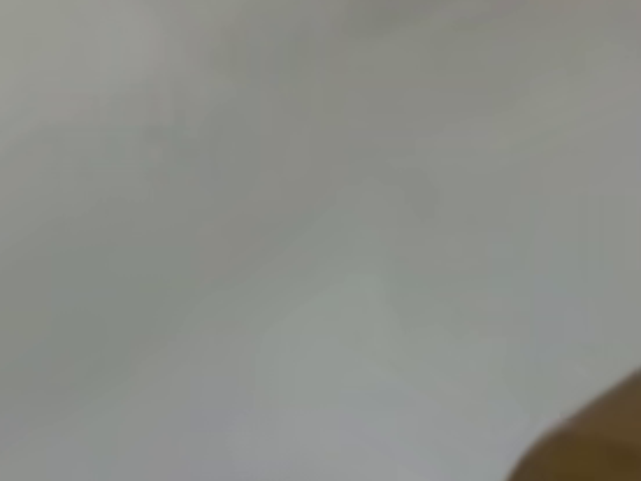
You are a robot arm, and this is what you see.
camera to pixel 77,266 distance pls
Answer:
436 millimeters
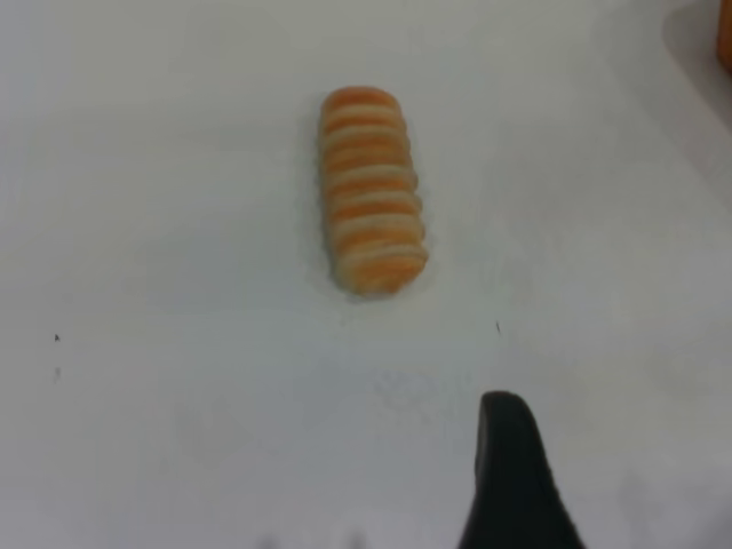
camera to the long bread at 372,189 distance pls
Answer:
449 millimeters
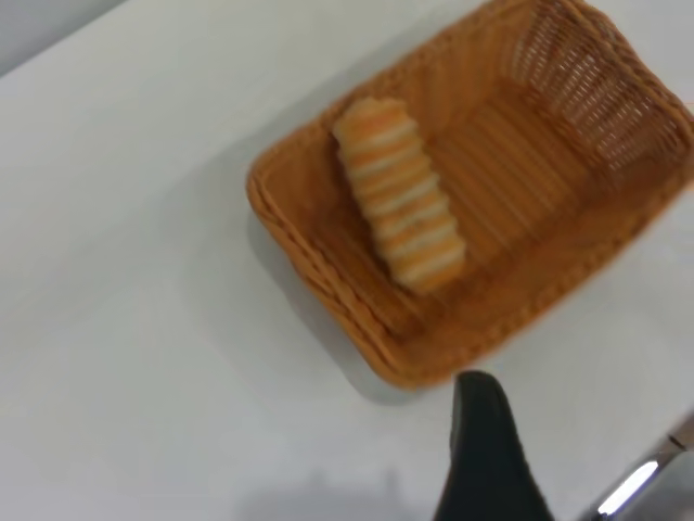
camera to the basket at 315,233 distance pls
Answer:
540 millimeters
